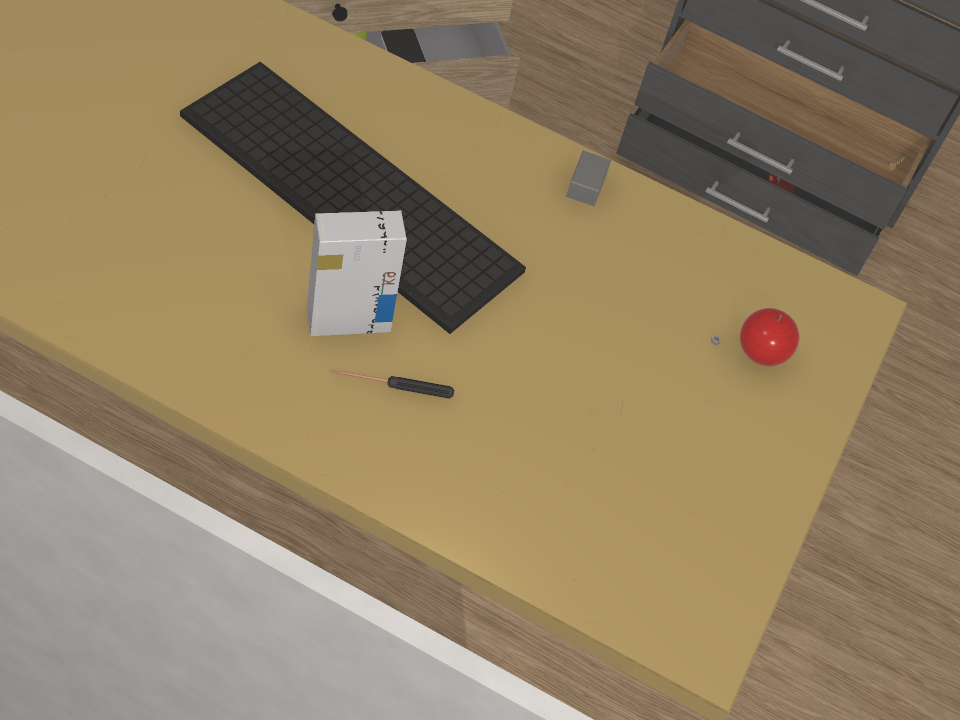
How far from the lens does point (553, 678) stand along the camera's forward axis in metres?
2.315

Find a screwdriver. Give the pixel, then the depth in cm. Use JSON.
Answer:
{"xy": [409, 385], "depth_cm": 153.1}

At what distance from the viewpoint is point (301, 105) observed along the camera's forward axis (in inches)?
68.37

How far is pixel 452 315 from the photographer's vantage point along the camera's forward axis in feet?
5.212

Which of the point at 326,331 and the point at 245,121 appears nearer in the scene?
the point at 326,331

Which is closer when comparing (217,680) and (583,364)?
(217,680)

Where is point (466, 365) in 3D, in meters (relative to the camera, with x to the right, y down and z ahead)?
(-0.015, 0.006, 1.573)

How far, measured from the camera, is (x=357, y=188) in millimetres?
1674

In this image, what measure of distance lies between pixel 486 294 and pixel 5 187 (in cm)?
55.2

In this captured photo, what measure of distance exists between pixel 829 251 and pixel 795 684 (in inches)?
36.68

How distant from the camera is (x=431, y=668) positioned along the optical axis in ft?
3.837

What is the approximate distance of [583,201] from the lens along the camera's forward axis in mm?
1735

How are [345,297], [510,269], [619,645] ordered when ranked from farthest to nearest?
[510,269] > [345,297] > [619,645]

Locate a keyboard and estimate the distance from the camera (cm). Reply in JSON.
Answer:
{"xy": [353, 181], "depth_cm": 168.0}

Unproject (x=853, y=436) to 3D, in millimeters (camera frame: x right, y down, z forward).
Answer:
(695, 142, 2687)

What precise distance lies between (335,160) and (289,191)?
0.074 m

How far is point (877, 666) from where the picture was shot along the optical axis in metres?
2.417

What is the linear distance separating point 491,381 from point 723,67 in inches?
65.14

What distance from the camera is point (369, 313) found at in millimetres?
1547
